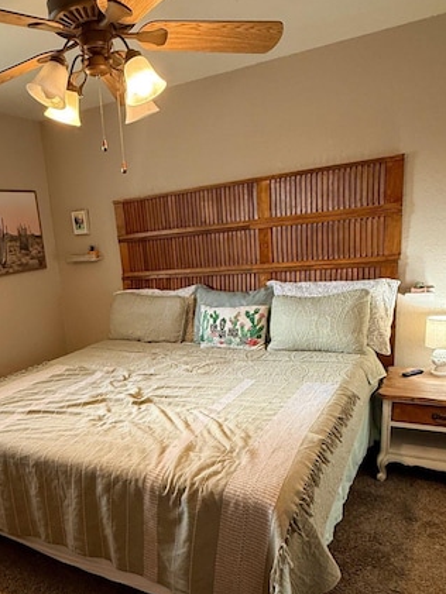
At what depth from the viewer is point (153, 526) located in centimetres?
151

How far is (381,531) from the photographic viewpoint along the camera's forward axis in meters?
2.23

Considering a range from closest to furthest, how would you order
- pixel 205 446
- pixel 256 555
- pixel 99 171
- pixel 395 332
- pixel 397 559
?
pixel 256 555 → pixel 205 446 → pixel 397 559 → pixel 395 332 → pixel 99 171

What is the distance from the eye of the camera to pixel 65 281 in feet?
13.5

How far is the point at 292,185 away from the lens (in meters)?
3.35

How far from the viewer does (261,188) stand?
341cm

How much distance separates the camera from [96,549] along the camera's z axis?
1.62 m

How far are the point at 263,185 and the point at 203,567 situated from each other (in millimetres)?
2552

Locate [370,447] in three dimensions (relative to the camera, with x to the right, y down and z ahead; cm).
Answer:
(84, 93, 289)

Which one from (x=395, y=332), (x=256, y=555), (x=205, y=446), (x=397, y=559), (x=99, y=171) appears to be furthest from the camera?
(x=99, y=171)

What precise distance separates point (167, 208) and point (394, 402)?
209 centimetres

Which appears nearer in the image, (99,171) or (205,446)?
(205,446)

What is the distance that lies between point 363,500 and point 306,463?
1108 millimetres

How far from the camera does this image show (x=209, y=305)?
332 centimetres

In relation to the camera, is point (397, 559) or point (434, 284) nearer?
point (397, 559)

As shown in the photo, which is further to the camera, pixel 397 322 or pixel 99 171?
pixel 99 171

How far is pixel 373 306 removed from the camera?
9.94ft

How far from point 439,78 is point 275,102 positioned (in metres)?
0.89

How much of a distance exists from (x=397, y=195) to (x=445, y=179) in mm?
237

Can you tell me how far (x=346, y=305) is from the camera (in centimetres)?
292

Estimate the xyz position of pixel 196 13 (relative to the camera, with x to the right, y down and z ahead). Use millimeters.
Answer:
(-166, -1294, 2450)

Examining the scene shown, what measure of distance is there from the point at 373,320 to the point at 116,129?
2360 millimetres

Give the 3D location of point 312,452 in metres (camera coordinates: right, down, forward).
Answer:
(0.30, 0.56, 1.67)
